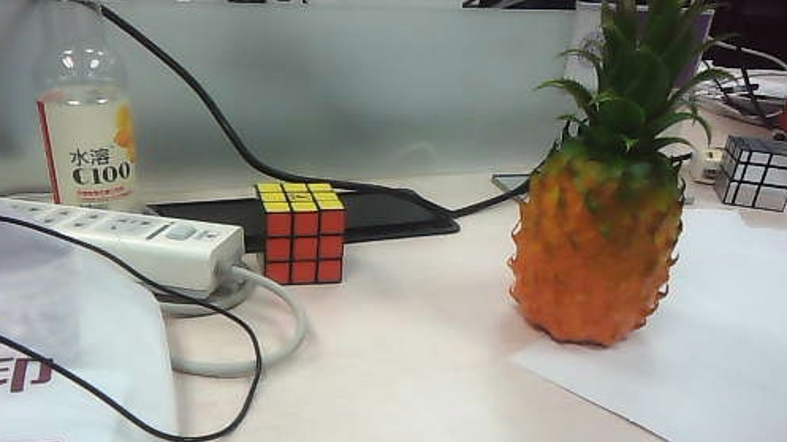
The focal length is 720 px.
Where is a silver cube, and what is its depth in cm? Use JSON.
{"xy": [757, 171], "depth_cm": 71.5}
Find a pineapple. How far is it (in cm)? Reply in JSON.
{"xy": [600, 244], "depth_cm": 42.5}
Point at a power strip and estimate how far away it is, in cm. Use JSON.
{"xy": [129, 238], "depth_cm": 46.8}
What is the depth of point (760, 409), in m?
0.417
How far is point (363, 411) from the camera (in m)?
0.394
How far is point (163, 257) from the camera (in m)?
0.457
